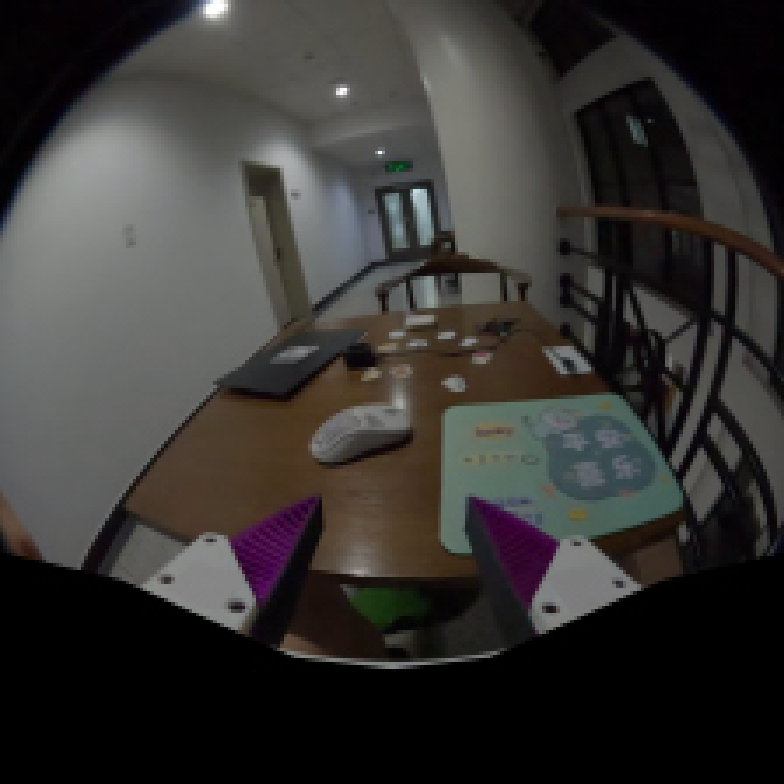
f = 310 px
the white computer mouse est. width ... 0.050 metres
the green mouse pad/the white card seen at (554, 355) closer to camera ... the green mouse pad
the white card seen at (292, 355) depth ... 0.650 metres
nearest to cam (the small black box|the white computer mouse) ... the white computer mouse
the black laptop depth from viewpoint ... 0.592 metres
